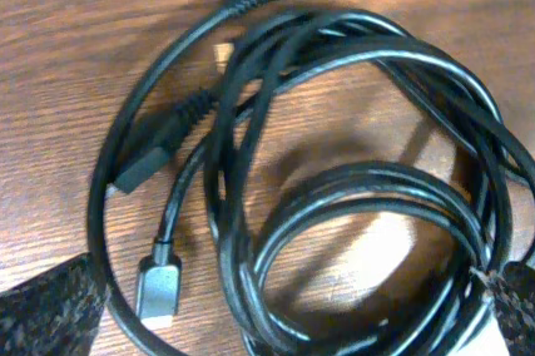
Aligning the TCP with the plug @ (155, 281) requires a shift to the left.
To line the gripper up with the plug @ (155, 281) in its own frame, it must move 0.038 metres down.
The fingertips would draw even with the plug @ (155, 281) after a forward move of 0.036 metres.
